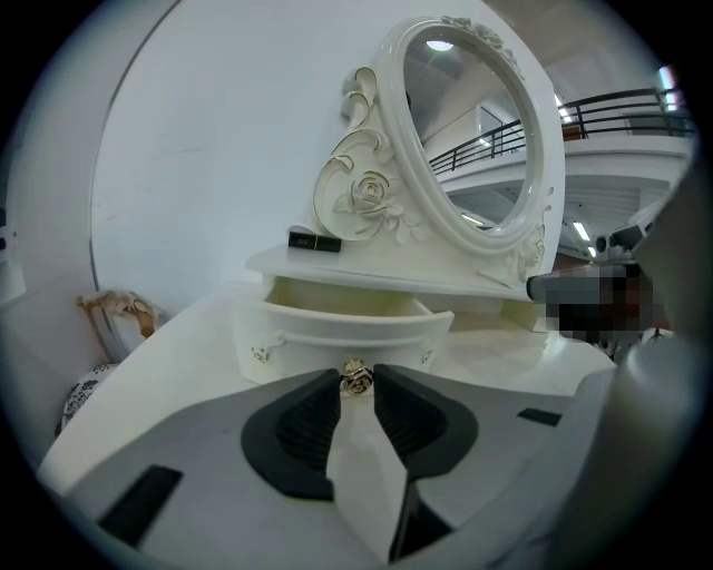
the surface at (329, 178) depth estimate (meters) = 0.22
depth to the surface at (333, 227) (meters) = 0.24
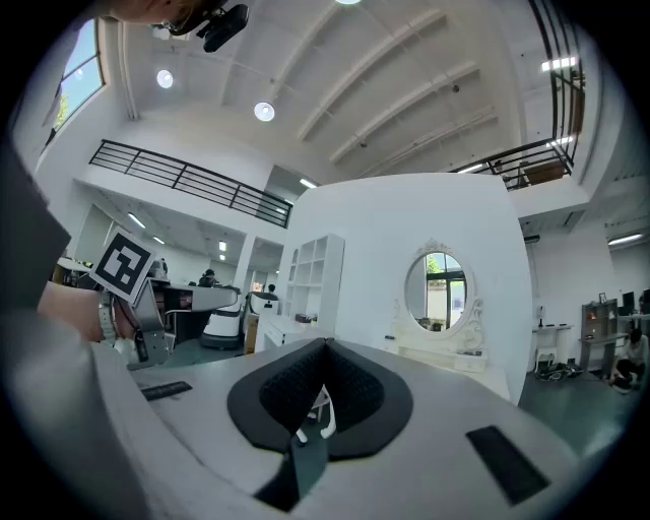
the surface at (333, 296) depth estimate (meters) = 1.72
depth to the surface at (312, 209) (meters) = 3.04
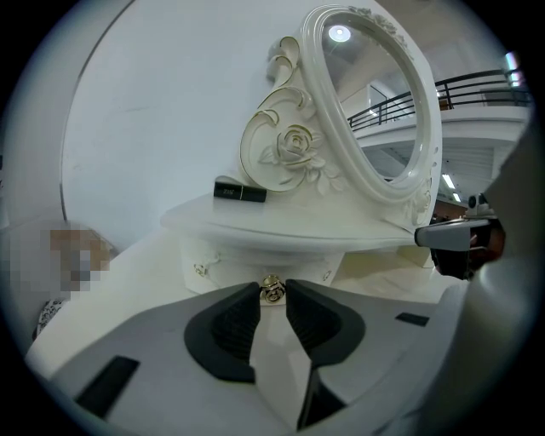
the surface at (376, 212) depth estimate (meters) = 0.26
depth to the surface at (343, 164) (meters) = 0.21
